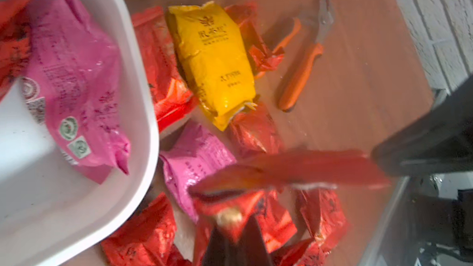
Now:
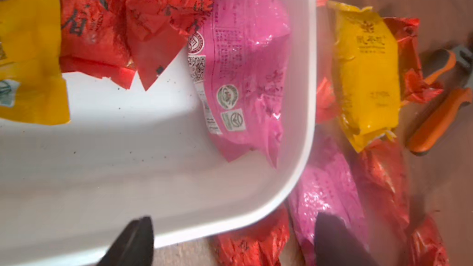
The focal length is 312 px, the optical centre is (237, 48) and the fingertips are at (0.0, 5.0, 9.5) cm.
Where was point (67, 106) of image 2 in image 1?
out of view
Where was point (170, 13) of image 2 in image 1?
out of view
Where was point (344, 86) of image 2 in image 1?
[196, 79]
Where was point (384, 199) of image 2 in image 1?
[261, 160]
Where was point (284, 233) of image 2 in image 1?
[171, 224]
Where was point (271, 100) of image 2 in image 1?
[107, 118]
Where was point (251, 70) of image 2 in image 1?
[87, 97]
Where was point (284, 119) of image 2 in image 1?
[128, 129]
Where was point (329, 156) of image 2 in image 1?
[200, 143]
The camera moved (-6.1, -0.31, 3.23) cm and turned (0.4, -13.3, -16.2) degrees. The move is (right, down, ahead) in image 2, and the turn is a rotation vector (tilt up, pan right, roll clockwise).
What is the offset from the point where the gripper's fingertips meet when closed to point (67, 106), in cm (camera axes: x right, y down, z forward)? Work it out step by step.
Match in image 1: out of view, so can't triangulate
Depth by eye ≈ 14.2 cm
Right of the camera ≈ -7.8 cm
Down from the camera ≈ 2.4 cm
From the fingertips = (right, down, depth) - fingertips = (-7.8, 2.4, 14.2) - (0.0, 5.0, 9.5) = (-7.8, -2.6, 4.7) cm
Between the fingers? no
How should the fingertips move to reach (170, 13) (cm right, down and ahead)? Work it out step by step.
Match in image 1: out of view, so can't triangulate
Depth by eye ≈ 16.9 cm
Right of the camera = (x - centre x) · depth / focal length = (170 - 237) · 16.9 / 312 = -3.6 cm
Down from the camera = (y - centre y) · depth / focal length = (13 - 48) · 16.9 / 312 = -1.9 cm
From the fingertips = (right, down, depth) - fingertips = (-3.6, -1.9, 16.9) - (0.0, 5.0, 9.5) = (-3.6, -6.9, 7.4) cm
Between the fingers? no
